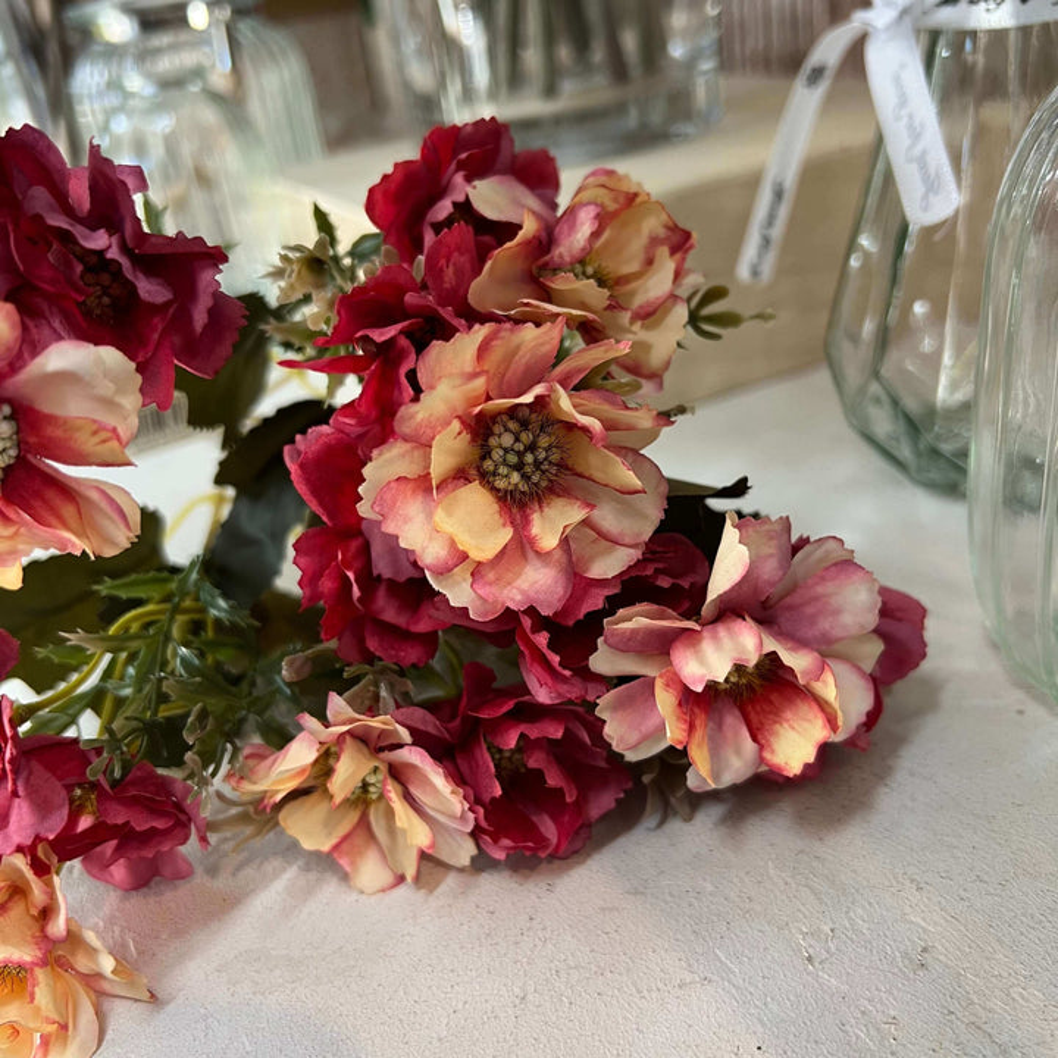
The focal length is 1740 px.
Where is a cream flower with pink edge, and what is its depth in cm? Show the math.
Position in the image: (516, 470)
Opposite edges: (457, 335), (569, 594)
Size in the image = √((569 − 457)² + (594 − 335)²) = 282 px
Real size ≈ 4.7 cm
Depth = focal length × real size / size in the image = 1740 × 4.7 / 282 = 29.0 cm
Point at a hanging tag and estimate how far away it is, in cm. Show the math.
Position in the image: (791, 153)
Opposite edges: (747, 279), (844, 24)
Size in the image = √((844 − 747)² + (279 − 24)²) = 273 px
Real size ≈ 6.6 cm
Depth = focal length × real size / size in the image = 1740 × 6.6 / 273 = 42.1 cm
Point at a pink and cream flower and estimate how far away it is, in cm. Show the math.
Position in the image: (754, 659)
Opposite edges: (607, 729), (892, 594)
Size in the image = √((892 − 607)² + (729 − 594)²) = 315 px
Real size ≈ 5.5 cm
Depth = focal length × real size / size in the image = 1740 × 5.5 / 315 = 30.4 cm
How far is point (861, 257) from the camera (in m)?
0.42
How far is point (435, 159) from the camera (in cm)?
31.9
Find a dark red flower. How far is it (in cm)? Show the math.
Position in the image: (357, 559)
Opposite edges: (304, 435), (401, 661)
Size in the image = √((401 − 304)² + (661 − 435)²) = 246 px
Real size ≈ 4.3 cm
Depth = focal length × real size / size in the image = 1740 × 4.3 / 246 = 30.4 cm
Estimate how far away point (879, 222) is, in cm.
41.6
